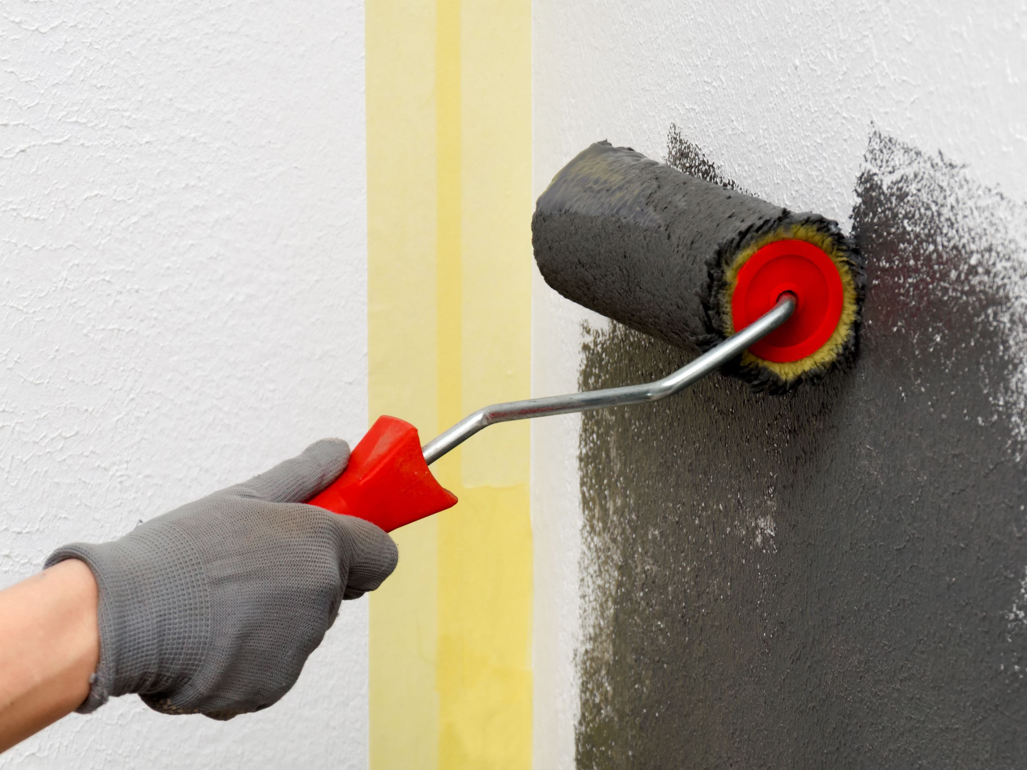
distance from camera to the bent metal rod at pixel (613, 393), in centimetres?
Close to 63.6 centimetres.
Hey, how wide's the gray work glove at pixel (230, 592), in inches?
3.8 inches or so.
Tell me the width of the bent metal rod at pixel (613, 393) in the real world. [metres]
Close to 0.008 metres.
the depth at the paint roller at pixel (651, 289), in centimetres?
64.6 centimetres from the camera.
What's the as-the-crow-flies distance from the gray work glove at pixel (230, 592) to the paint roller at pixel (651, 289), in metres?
approx 0.236 metres
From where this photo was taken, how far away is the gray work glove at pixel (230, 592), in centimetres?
62.7 centimetres or so.
